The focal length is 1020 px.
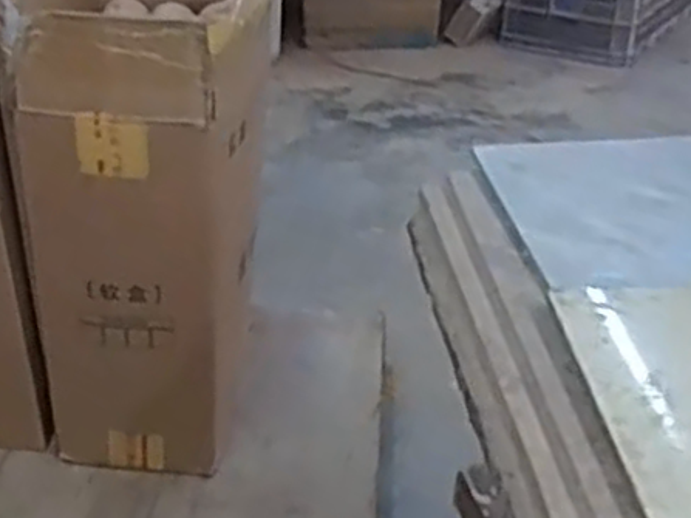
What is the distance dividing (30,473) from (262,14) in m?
0.708

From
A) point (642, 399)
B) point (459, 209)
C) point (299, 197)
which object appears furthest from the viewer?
point (299, 197)

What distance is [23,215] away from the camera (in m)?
1.240

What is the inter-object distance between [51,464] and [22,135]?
50.3 centimetres

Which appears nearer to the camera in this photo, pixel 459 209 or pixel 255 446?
pixel 459 209

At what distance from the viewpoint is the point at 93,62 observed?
1.118m

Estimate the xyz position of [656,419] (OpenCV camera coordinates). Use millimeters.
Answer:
(189, 100, 670)

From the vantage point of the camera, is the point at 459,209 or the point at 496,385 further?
the point at 459,209

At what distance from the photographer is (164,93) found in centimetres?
114.2

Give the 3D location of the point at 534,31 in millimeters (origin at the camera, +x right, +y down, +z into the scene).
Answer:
(491, -608, 2863)

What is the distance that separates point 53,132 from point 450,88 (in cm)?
161.8

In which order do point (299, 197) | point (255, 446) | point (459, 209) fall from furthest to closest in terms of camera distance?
point (299, 197), point (255, 446), point (459, 209)

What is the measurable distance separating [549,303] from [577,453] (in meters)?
0.146

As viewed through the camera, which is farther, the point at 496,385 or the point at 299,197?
the point at 299,197

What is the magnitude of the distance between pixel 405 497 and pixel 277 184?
938 mm

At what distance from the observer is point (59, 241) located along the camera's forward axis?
1238 mm

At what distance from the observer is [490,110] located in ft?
8.386

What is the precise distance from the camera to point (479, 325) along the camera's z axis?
0.795 metres

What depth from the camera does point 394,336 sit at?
5.563ft

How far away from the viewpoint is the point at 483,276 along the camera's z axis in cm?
83.8

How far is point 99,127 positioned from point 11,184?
0.502 ft

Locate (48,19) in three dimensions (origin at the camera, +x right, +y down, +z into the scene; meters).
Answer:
(-0.327, -0.265, 1.097)

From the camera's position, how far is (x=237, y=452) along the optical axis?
1.461m
